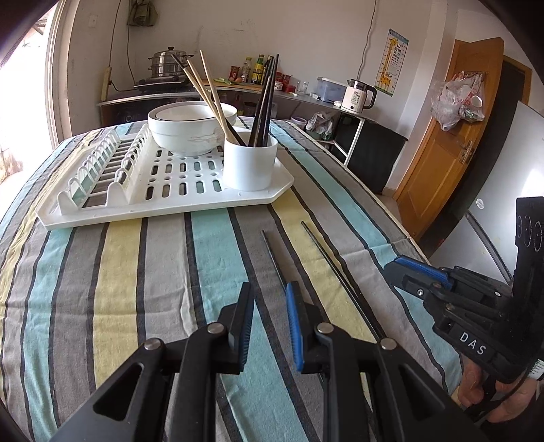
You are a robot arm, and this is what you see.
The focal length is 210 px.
The spot at pixel (x=369, y=252) appears at a camera distance of 9.5 inches.
The depth of the spot at pixel (x=426, y=222) minus the depth of the spot at pixel (x=220, y=298) comes out to 42.0 inches.
In this image, the depth of the spot at pixel (x=131, y=276) is roughly 6.2 inches.
From where the picture was taken, the spot at pixel (x=323, y=249) is about 9.0 inches away.
Measured from the camera, the spot at pixel (x=422, y=132) is 55.4 inches away.
From the viewpoint of this photo, the spot at pixel (x=193, y=234) is 8.2 inches away.
